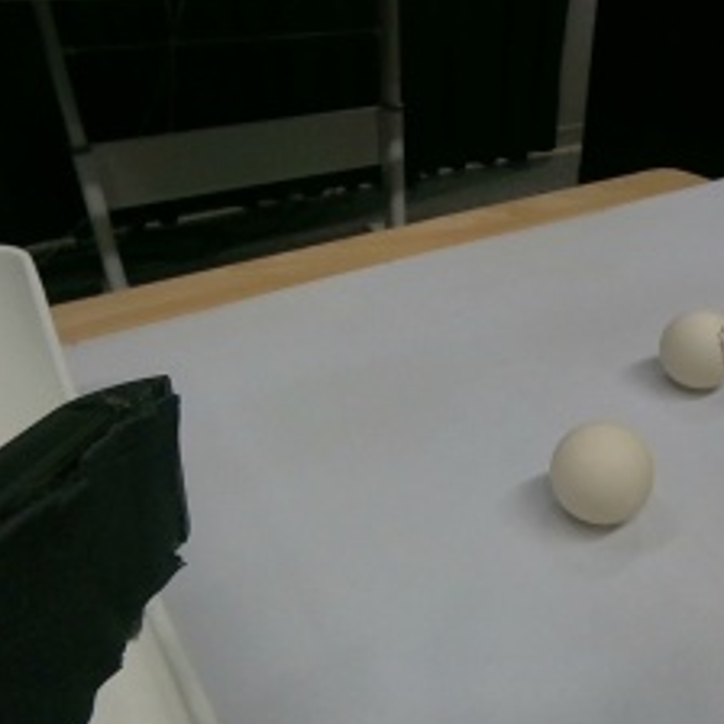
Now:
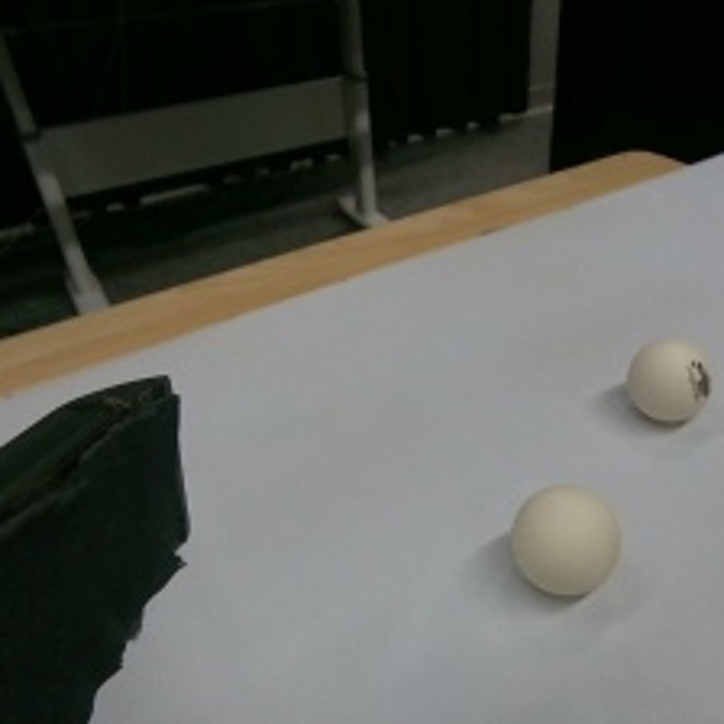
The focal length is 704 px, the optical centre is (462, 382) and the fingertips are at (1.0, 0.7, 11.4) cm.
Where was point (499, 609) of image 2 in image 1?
[536, 535]
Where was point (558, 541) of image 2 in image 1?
[596, 467]
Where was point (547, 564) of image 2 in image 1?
[585, 489]
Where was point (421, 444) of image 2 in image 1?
[461, 397]
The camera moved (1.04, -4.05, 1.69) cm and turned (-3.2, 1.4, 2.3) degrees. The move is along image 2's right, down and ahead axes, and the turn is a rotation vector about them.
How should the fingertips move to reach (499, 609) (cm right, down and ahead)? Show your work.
Match in image 1: (536, 535)
Lens distortion: small
Corrected for the turn = (536, 535) rotated by (3.2, -1.4, -2.3) degrees = (523, 491)
Parallax in y = 491 - 609 = -118 px
Pixels from centre = 491 - 382 = 109 px
Depth = (focal length * move down - pixels from centre * move ahead) / parallax = (704 * (-4.05) - 109 * 1.69) / (-118) = (-2851.2 - 184.21) / (-118) = -3035.41 / (-118) = 25.7 cm
Right of the camera = (x - centre x) * depth / focal length = (499 - 462) * 25.7 / 704 = 1.4 cm
Down from the camera = (y - centre y) * depth / focal length = (609 - 382) * 25.7 / 704 = 8.3 cm
From the fingertips = (right, down, depth) - fingertips = (1.4, 8.3, 25.7) - (1.0, 0.7, 11.4) = (0.4, 7.6, 14.3) cm
Is that point where the fingertips would close? no
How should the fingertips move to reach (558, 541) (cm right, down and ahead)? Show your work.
Match in image 1: (596, 467)
Lens distortion: small
Corrected for the turn = (596, 467) rotated by (3.2, -1.4, -2.3) degrees = (580, 422)
Parallax in y = 422 - 541 = -119 px
Pixels from centre = 422 - 382 = 40 px
Depth = (focal length * move down - pixels from centre * move ahead) / parallax = (704 * (-4.05) - 40 * 1.69) / (-119) = (-2851.2 - 67.6) / (-119) = -2918.8 / (-119) = 24.5 cm
Right of the camera = (x - centre x) * depth / focal length = (558 - 462) * 24.5 / 704 = 3.3 cm
Down from the camera = (y - centre y) * depth / focal length = (541 - 382) * 24.5 / 704 = 5.5 cm
From the fingertips = (right, down, depth) - fingertips = (3.3, 5.5, 24.5) - (1.0, 0.7, 11.4) = (2.3, 4.8, 13.1) cm
Is that point where the fingertips would close? no
